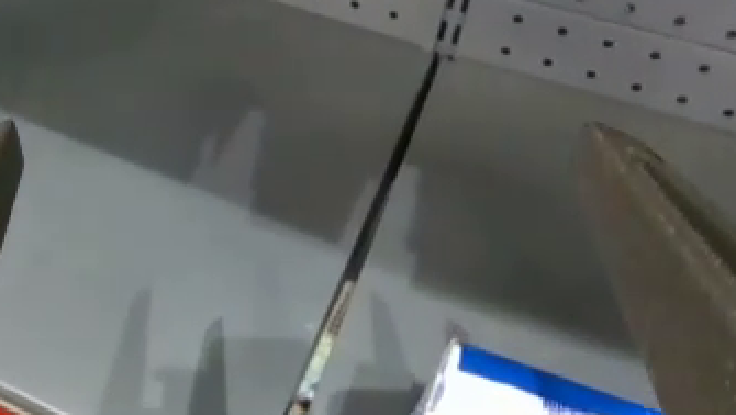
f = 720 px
Camera-wise, the spot at pixel x=616, y=192 or the spot at pixel x=110, y=402, which is closer?
The spot at pixel x=616, y=192.

Looking at this photo, what's the depth of the spot at pixel x=82, y=279, in centimetres?
~34.0 cm.

depth from camera for the spot at pixel x=176, y=152
I need it in centimetres.
~38.5 cm.

Depth-wise, which is further back, the spot at pixel x=708, y=374 or the spot at pixel x=209, y=154?
The spot at pixel x=209, y=154.

How far from the camera would you say the spot at pixel x=93, y=40 is, in centimetres?
~42.2 cm.

Between the spot at pixel x=110, y=402 and the spot at pixel x=708, y=374, how far is it, in centimetres?
~27.3 cm.

